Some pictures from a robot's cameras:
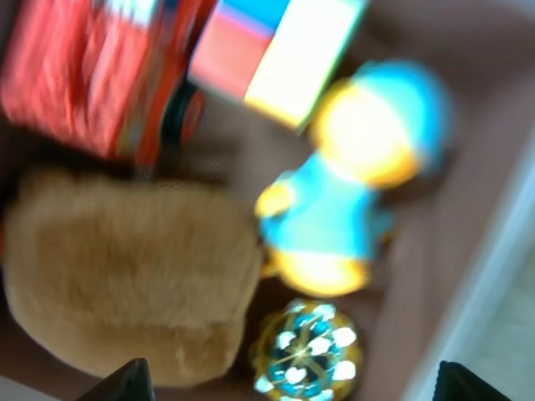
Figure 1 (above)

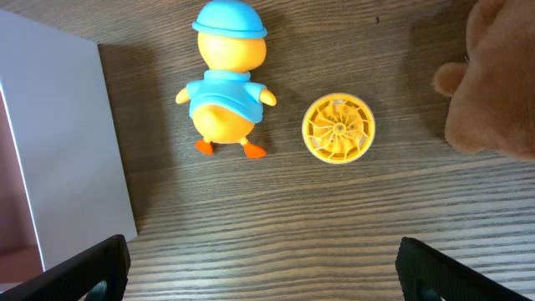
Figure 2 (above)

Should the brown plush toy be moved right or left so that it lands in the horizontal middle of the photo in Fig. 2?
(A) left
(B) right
(A)
